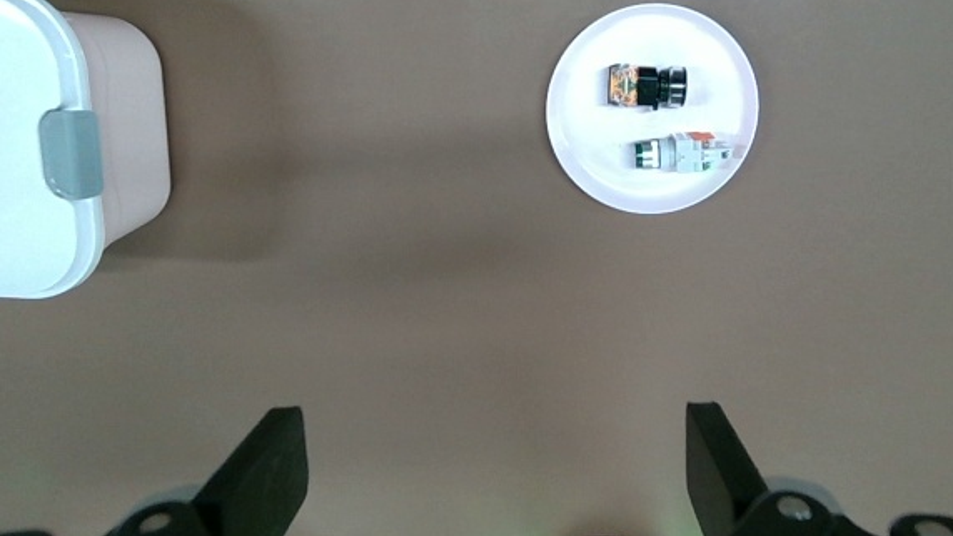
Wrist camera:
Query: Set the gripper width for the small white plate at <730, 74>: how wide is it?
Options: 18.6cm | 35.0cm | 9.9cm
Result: 18.6cm
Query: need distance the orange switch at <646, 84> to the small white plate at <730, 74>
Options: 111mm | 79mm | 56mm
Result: 79mm
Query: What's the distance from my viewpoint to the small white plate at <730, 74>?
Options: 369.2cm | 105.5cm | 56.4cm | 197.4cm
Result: 56.4cm
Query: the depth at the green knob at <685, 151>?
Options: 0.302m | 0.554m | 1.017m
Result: 0.554m
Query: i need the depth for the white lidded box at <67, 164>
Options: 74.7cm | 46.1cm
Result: 46.1cm
